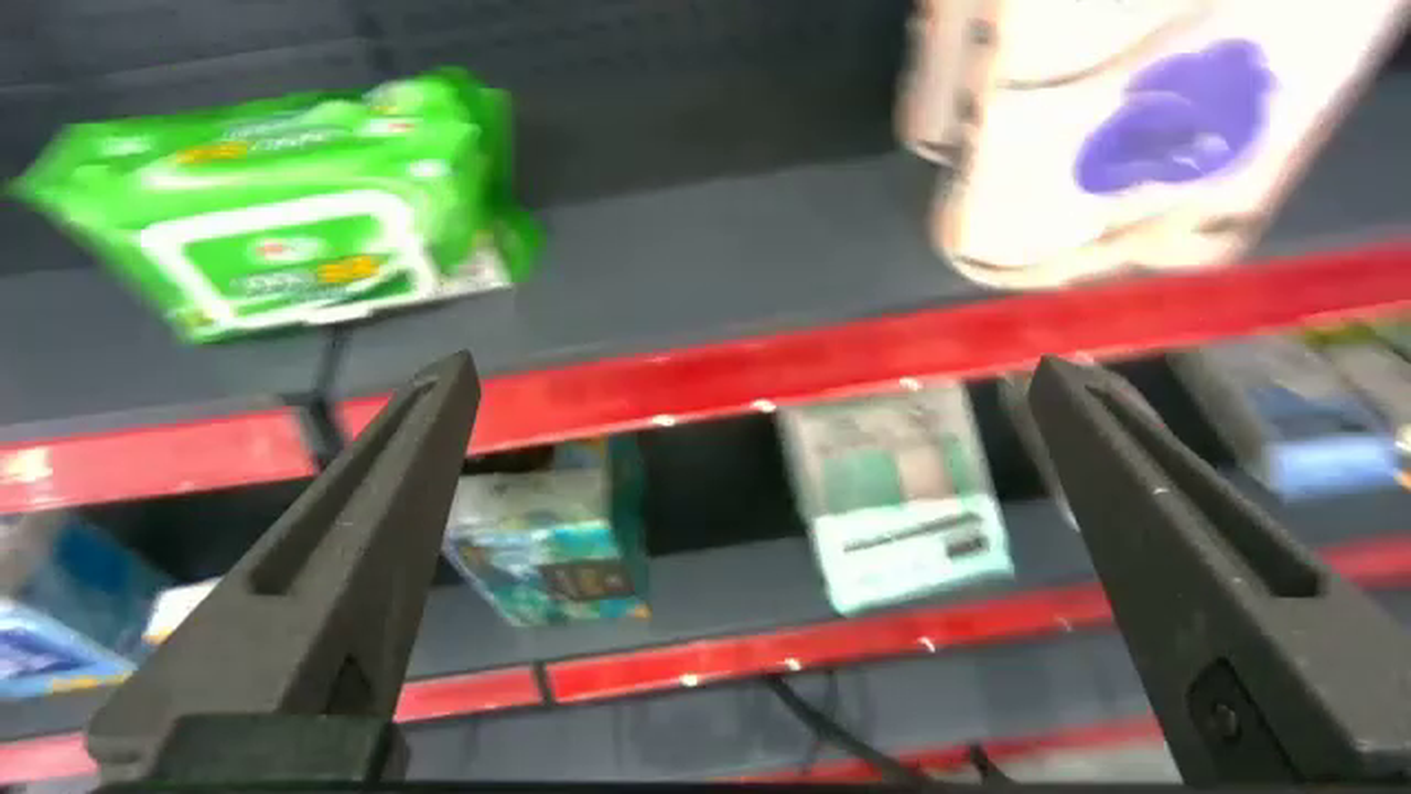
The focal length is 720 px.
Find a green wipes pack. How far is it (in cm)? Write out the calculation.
Location: (311, 208)
Endpoints: (260, 101), (293, 322)
Apparent size = √((293 − 260)² + (322 − 101)²) = 223 px
True size ≈ 10.8 cm
Distance from the camera = focal length × true size ÷ apparent size = 720 × 10.8 ÷ 223 = 34.9 cm
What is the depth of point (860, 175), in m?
0.44
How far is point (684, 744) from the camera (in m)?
0.92
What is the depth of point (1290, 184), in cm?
38.9
